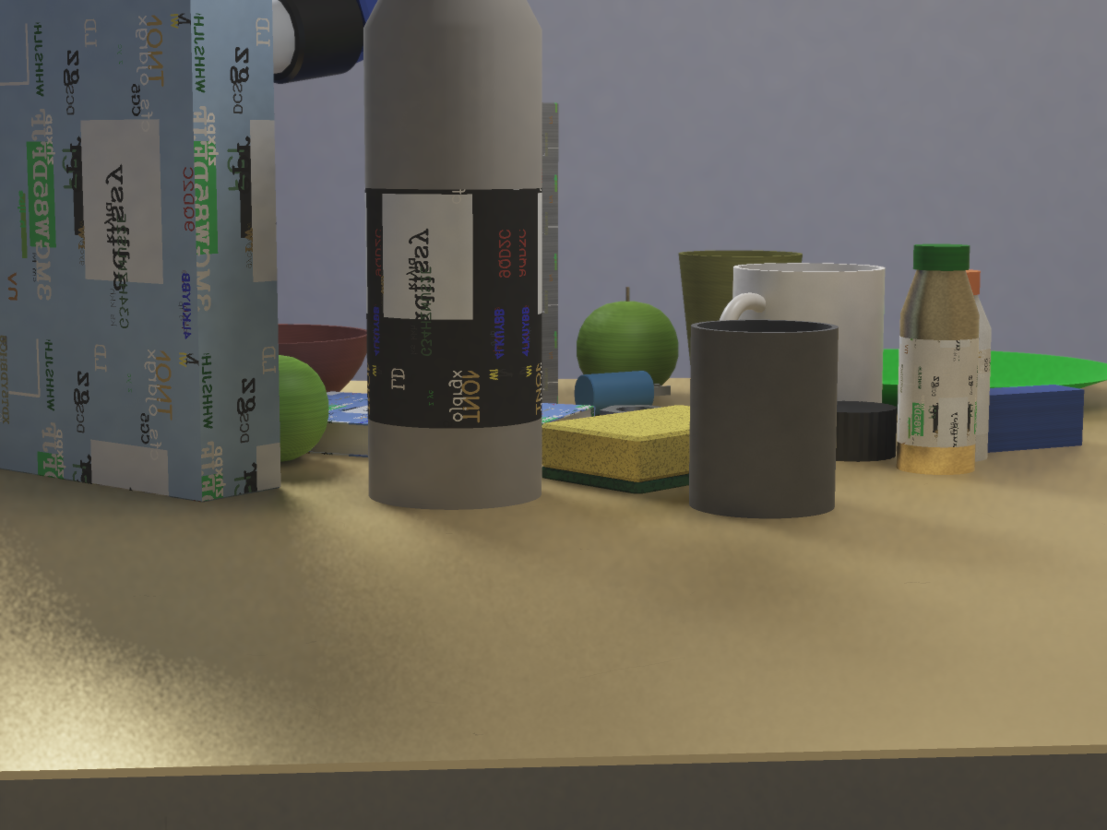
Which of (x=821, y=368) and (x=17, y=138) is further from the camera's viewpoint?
(x=17, y=138)

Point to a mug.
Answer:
(763, 418)

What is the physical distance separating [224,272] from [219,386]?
57mm

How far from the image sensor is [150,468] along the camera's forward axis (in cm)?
98.2

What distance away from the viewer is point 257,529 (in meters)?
0.892

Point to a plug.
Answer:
(617, 389)

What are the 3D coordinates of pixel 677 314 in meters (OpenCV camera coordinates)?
(0.242, -0.195, 3.775)

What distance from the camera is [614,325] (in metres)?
1.348

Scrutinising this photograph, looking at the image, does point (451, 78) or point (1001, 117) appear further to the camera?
point (1001, 117)

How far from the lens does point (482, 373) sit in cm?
93.6

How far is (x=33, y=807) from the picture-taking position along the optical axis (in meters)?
0.545

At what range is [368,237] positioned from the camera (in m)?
0.953

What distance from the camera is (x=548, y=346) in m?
1.322

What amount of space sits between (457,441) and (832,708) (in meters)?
0.366

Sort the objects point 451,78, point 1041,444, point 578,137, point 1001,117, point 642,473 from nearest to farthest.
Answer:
point 451,78, point 642,473, point 1041,444, point 1001,117, point 578,137

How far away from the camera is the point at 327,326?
135.8 centimetres

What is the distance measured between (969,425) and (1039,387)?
0.127 meters

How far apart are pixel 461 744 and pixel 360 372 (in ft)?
11.437

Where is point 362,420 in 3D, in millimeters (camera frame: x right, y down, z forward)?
(-110, 3, 1112)
